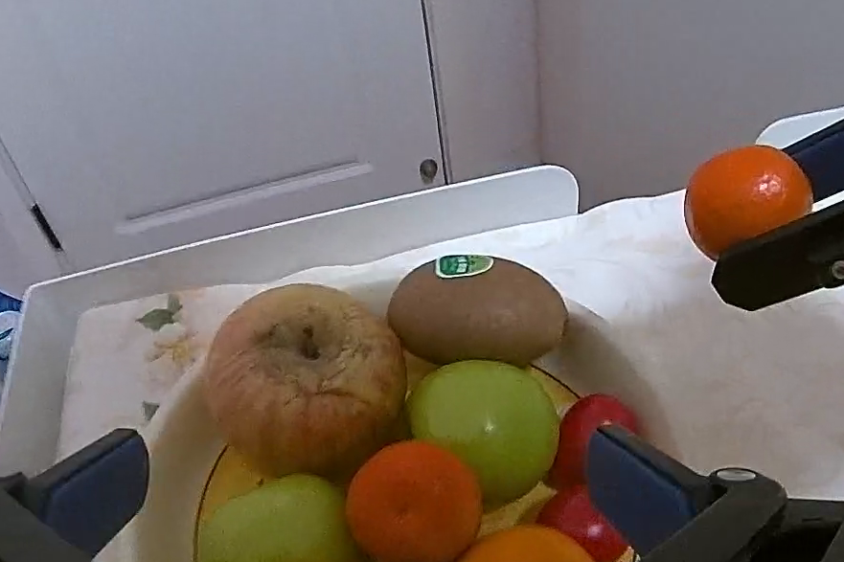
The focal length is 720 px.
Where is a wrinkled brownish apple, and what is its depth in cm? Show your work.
Position in the image: (303, 370)
Endpoints: (204, 376), (405, 385)
Span in the image = sqrt((405 - 204)^2 + (385 - 376)^2) = 201 px
Actual span ≈ 6.8 cm
Depth = focal length * actual span / span in the image = 720 * 6.8 / 201 = 24.4 cm
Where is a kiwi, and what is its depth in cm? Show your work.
Position in the image: (451, 308)
Endpoints: (388, 307), (566, 313)
Span in the image = sqrt((566 - 388)^2 + (313 - 307)^2) = 178 px
Actual span ≈ 6.5 cm
Depth = focal length * actual span / span in the image = 720 * 6.5 / 178 = 26.3 cm
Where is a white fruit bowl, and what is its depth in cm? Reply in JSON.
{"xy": [148, 555], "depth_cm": 22.7}
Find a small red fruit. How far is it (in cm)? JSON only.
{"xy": [568, 464], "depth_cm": 23.2}
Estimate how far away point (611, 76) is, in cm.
91.7
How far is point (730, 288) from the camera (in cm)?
16.5
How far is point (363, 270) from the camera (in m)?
0.339
